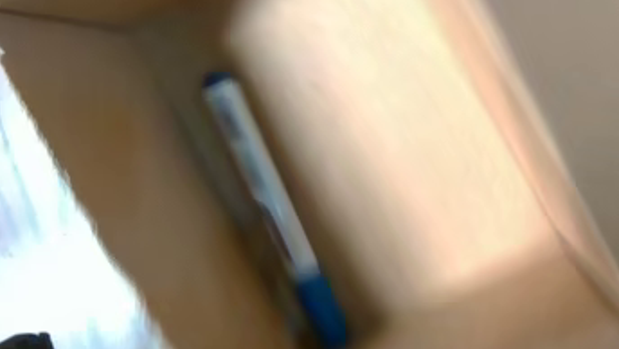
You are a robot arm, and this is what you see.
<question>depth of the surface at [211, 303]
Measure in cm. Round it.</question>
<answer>Looks like 24 cm.</answer>
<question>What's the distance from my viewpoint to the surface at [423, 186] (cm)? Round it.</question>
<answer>The depth is 27 cm.</answer>
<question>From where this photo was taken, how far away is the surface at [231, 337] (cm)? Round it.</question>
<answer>Estimated at 24 cm.</answer>
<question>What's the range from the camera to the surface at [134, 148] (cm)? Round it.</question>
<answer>About 24 cm from the camera.</answer>
